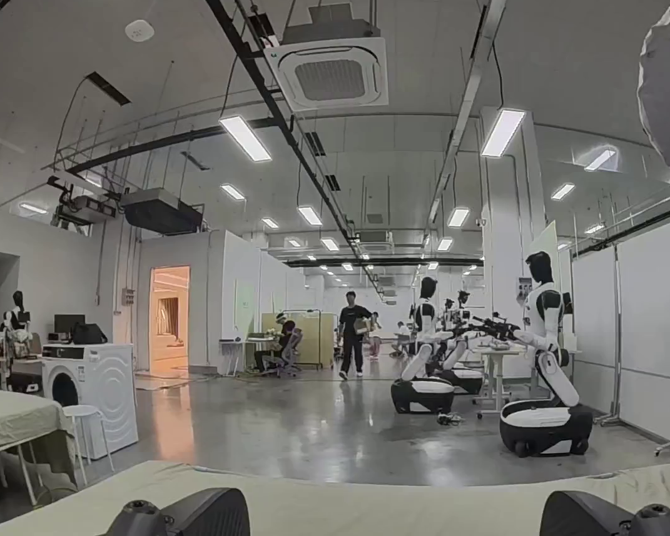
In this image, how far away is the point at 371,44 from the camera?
2.684m

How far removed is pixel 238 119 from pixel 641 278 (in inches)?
180.65

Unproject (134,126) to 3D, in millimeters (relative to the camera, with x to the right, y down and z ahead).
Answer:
(-4236, -3086, 6533)

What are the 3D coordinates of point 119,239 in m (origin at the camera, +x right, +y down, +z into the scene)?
(-4.841, -0.824, 7.207)

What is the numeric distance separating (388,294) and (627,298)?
6251 mm

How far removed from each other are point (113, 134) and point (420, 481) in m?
8.394

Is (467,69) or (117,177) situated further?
(117,177)

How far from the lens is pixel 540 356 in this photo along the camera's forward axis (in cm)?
229.3

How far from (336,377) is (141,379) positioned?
13.119 ft

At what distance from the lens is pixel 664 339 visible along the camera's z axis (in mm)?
1943

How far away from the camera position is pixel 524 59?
15.143 ft

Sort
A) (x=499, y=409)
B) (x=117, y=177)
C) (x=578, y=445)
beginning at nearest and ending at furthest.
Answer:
(x=578, y=445) < (x=499, y=409) < (x=117, y=177)

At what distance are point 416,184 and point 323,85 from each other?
248.96 inches

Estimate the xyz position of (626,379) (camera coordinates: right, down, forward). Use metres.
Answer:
(2.710, 0.950, 2.428)

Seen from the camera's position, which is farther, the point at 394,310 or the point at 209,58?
the point at 394,310

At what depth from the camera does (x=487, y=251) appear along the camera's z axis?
6245 millimetres

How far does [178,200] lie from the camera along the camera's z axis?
6949mm

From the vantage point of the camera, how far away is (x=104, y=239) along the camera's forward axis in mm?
7182

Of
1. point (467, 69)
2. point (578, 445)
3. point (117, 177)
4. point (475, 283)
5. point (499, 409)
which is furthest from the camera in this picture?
point (475, 283)

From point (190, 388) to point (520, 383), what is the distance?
224.17 inches

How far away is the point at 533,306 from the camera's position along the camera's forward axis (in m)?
2.379

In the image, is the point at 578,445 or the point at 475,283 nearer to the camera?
the point at 578,445

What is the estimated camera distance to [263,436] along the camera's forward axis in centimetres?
309.4
